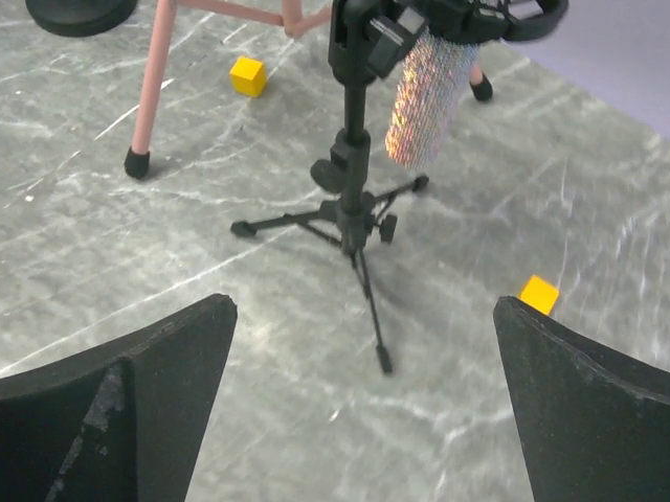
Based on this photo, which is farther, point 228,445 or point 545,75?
point 545,75

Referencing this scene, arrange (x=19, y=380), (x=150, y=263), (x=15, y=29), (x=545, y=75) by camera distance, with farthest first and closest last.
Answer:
(x=15, y=29) → (x=545, y=75) → (x=150, y=263) → (x=19, y=380)

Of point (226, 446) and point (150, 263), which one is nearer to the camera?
point (226, 446)

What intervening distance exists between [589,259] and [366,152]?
0.862 ft

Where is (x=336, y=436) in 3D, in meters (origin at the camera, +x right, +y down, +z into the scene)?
(0.002, 0.138, 0.339)

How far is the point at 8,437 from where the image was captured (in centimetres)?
6.6

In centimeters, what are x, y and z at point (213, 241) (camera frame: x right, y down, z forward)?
(-10.5, -0.9, 40.6)

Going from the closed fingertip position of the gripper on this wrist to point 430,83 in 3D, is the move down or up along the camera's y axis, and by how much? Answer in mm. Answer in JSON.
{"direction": "up", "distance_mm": 113}

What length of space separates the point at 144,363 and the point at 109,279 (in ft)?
1.07

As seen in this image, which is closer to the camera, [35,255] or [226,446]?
[226,446]

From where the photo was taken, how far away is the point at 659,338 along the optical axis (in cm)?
36.0

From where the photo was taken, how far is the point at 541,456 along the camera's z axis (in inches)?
4.07

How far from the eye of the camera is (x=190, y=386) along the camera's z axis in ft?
0.40

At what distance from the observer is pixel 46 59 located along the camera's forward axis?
49.5cm

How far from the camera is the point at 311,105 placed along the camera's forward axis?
466mm

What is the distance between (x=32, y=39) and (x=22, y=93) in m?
0.07

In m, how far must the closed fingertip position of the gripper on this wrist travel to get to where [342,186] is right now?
0.12

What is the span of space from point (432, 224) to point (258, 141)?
0.19 metres

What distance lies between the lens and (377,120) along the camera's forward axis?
457mm

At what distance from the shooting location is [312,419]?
344 millimetres

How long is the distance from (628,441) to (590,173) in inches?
17.01

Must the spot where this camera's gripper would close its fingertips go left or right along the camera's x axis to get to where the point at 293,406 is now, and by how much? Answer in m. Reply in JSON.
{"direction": "left", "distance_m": 0.039}

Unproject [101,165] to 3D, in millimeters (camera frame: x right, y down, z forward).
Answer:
(-215, -79, 440)

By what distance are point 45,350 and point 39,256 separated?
0.08 m

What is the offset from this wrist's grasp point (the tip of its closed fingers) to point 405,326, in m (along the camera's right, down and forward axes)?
(0.050, 0.044, 0.222)

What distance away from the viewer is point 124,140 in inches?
17.77

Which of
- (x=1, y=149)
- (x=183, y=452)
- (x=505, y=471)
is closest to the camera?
(x=183, y=452)
